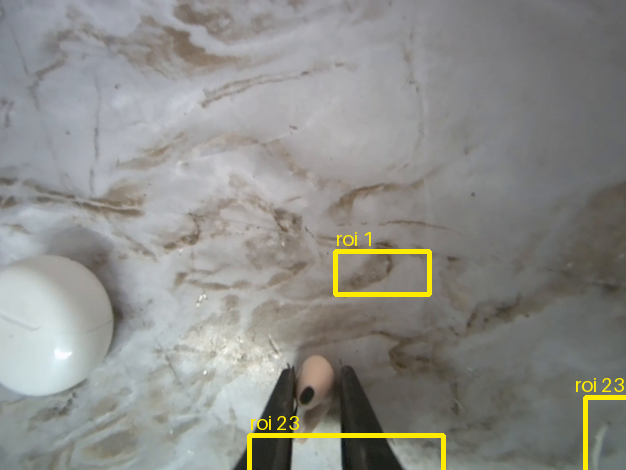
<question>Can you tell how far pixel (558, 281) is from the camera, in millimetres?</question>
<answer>Its depth is about 83 millimeters.</answer>
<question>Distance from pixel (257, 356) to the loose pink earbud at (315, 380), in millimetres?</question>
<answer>Somewhere around 26 millimeters.</answer>
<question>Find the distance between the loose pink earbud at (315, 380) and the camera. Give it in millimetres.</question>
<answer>Roughly 91 millimeters.</answer>
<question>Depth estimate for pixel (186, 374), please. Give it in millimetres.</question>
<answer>Roughly 109 millimeters from the viewpoint.</answer>
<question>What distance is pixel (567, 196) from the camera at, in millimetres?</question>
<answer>Roughly 81 millimeters.</answer>
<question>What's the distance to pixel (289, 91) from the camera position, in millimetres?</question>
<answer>About 94 millimeters.</answer>
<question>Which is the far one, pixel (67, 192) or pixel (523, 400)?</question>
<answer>I think pixel (67, 192).</answer>
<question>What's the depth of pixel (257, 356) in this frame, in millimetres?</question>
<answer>103 millimeters, roughly.</answer>
